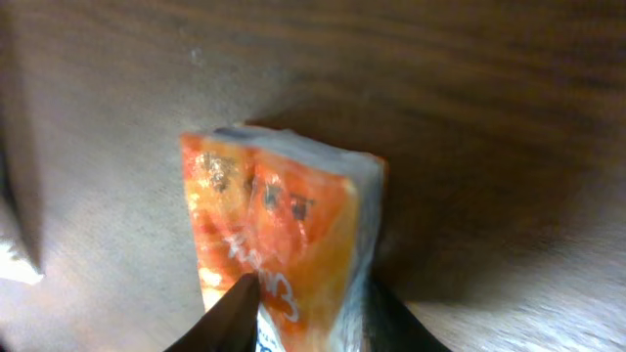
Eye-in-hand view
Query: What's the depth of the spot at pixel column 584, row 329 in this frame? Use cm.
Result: It's 7.2 cm away.
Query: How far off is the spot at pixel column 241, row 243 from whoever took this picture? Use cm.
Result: I'd say 9.3 cm.
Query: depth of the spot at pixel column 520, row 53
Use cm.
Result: Roughly 6.3 cm.
